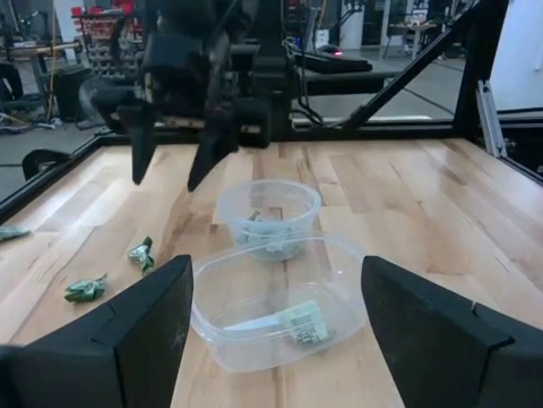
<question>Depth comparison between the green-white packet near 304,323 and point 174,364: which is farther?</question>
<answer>the green-white packet near 304,323</answer>
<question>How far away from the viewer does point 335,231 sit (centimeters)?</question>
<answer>42.6 centimeters</answer>
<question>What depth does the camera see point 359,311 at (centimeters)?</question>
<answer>30.7 centimeters</answer>
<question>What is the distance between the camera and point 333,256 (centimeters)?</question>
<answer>37.4 centimeters</answer>
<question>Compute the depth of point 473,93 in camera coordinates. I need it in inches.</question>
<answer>27.3 inches</answer>
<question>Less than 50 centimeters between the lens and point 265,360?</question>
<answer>yes</answer>
